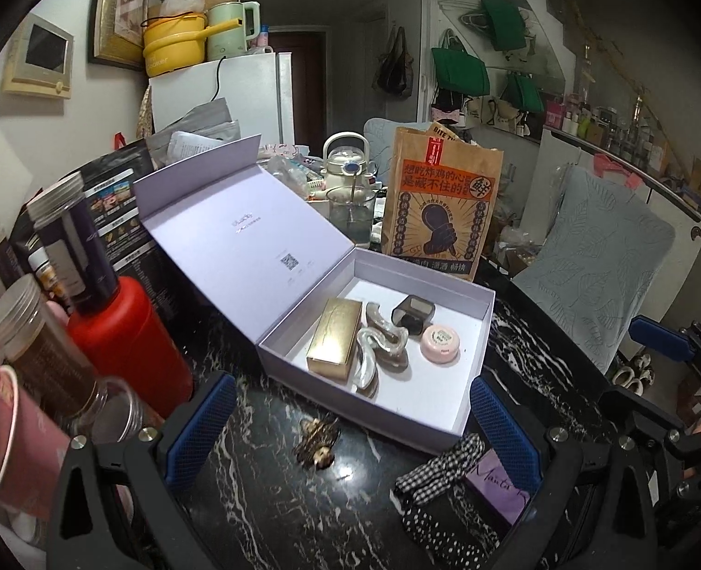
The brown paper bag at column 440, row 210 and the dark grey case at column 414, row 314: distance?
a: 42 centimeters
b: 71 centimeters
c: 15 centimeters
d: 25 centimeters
c
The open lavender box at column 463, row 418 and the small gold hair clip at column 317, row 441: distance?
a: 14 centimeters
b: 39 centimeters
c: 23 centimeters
a
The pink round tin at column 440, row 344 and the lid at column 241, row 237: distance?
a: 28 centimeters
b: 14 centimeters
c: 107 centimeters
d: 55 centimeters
a
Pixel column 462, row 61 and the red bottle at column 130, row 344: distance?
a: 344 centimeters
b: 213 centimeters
b
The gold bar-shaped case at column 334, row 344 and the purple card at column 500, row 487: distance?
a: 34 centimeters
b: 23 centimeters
b
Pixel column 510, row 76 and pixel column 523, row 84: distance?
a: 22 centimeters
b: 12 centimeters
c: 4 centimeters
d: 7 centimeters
b
